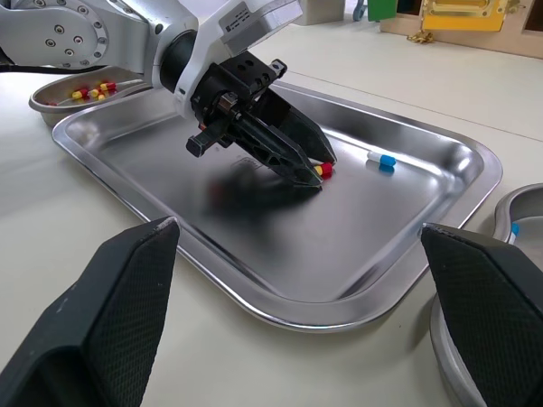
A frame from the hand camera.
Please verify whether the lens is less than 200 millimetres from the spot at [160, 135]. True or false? false
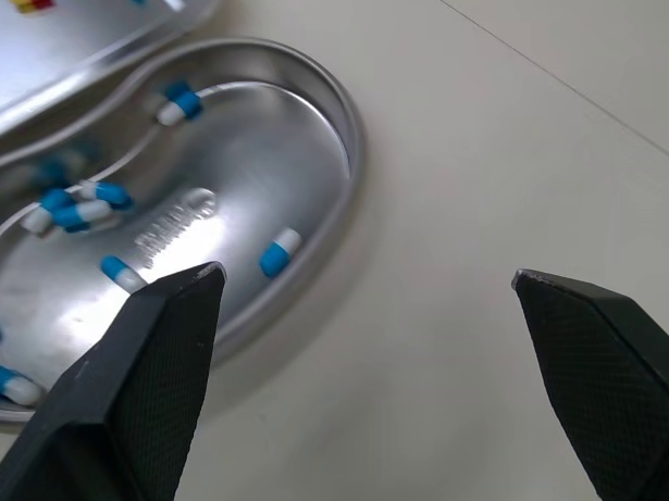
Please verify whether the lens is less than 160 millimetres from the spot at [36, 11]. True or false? false
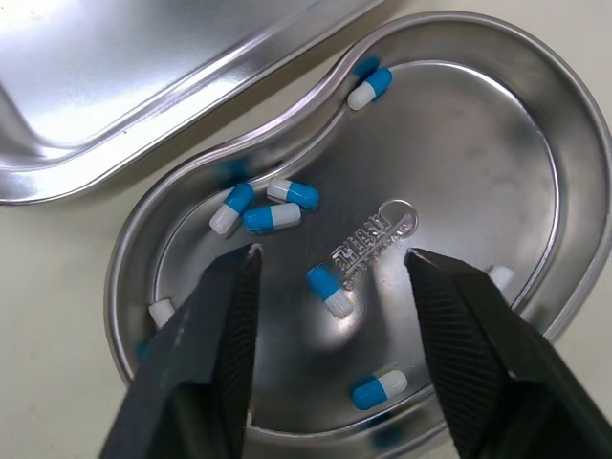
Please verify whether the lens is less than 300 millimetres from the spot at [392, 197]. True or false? true
